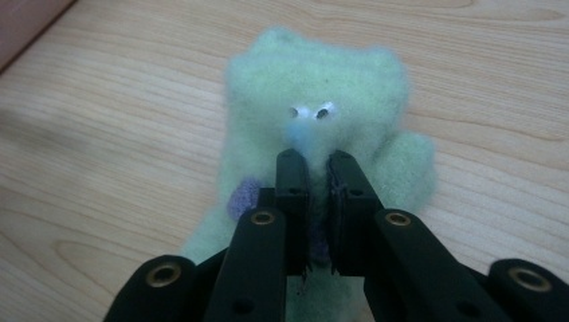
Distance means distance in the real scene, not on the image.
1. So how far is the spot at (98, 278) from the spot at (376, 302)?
11.8 cm
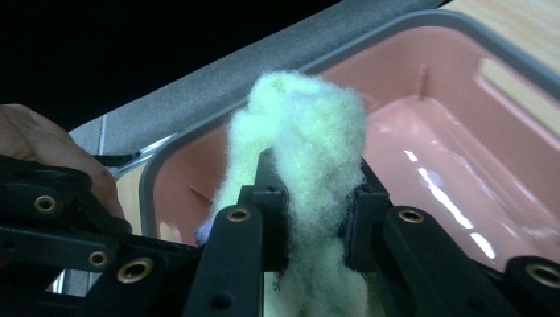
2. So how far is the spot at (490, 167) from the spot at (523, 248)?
6.3 cm
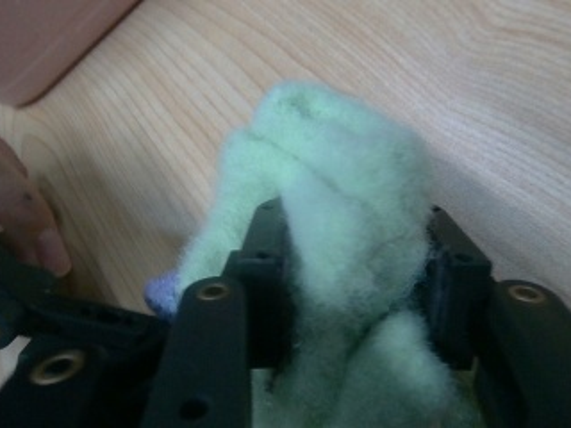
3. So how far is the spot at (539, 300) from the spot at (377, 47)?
11.2 cm
